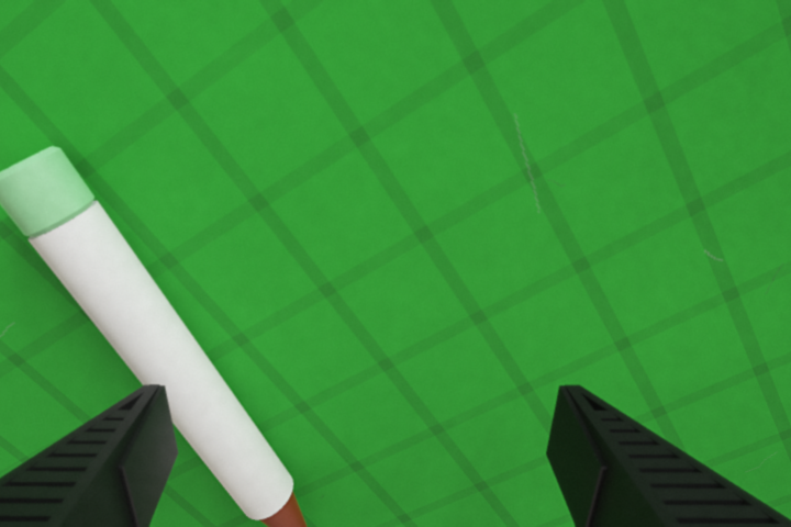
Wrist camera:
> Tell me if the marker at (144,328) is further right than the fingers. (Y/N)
N
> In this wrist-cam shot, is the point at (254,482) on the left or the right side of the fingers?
left
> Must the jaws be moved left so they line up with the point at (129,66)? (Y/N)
Y
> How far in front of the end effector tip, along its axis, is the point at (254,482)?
0.010 m
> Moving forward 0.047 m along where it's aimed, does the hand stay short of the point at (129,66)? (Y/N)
N
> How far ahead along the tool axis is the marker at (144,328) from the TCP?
0.010 m
